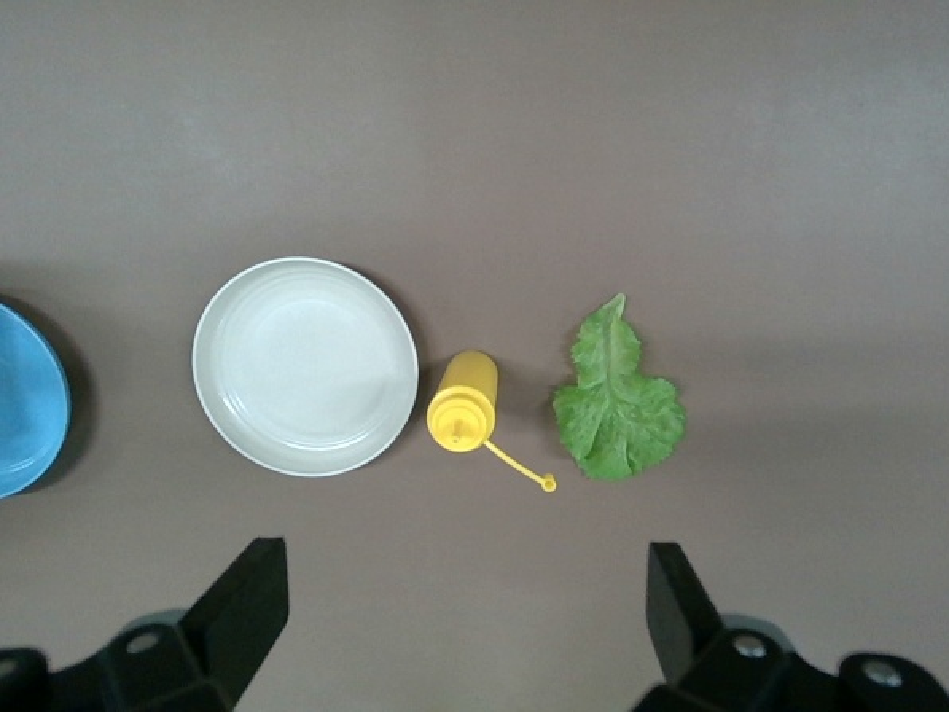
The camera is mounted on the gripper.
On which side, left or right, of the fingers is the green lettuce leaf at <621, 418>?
right
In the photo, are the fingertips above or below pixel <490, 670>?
above
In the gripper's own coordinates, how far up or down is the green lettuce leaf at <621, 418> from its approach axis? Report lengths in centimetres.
6.5 centimeters down
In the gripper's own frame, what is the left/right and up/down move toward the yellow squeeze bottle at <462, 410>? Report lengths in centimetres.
2.1 centimeters to the left, 2.3 centimeters down
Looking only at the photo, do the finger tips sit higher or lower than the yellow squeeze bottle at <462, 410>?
lower
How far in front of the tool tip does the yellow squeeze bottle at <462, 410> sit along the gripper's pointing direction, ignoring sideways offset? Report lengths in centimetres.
25.5 centimeters
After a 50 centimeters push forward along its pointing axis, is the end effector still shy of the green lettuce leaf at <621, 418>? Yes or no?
no
